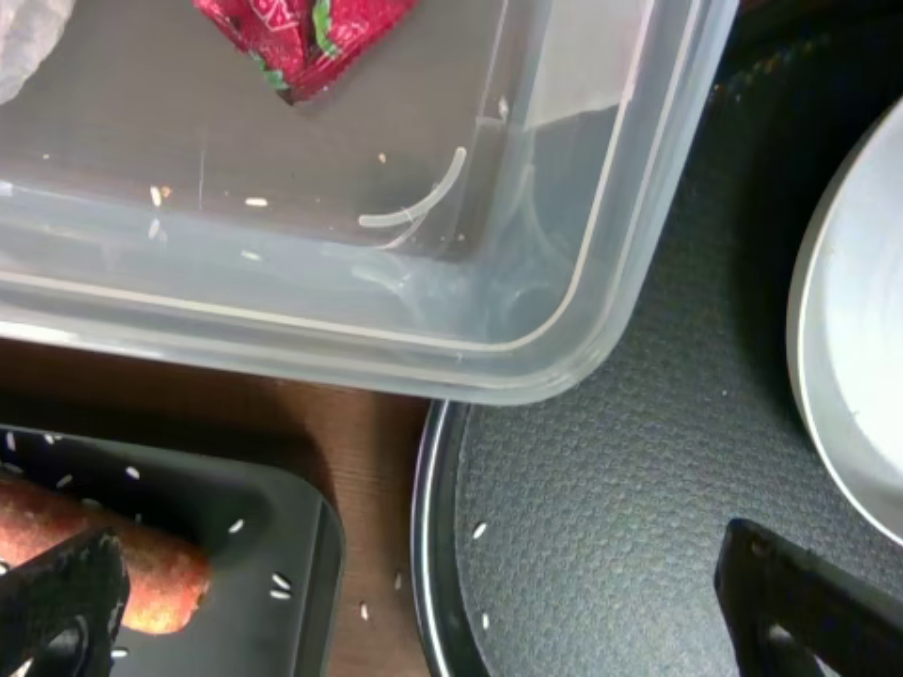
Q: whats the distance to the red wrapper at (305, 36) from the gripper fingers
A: 13.9 centimetres
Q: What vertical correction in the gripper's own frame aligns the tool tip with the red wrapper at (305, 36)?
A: up 7.3 centimetres
